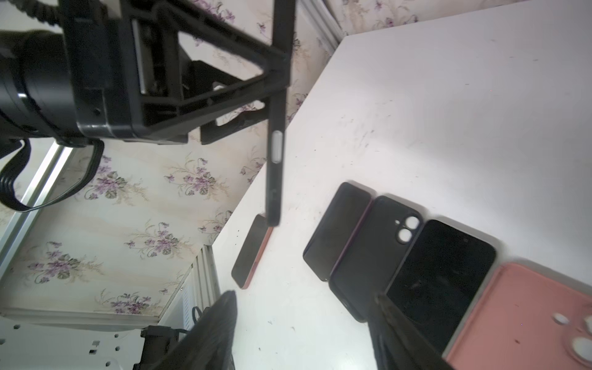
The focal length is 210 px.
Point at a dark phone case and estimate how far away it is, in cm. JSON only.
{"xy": [367, 267], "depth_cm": 28.0}
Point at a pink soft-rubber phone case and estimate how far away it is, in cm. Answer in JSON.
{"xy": [512, 335], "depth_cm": 17.7}
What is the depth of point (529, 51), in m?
0.258
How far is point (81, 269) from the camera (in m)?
0.547
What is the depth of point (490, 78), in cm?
27.7
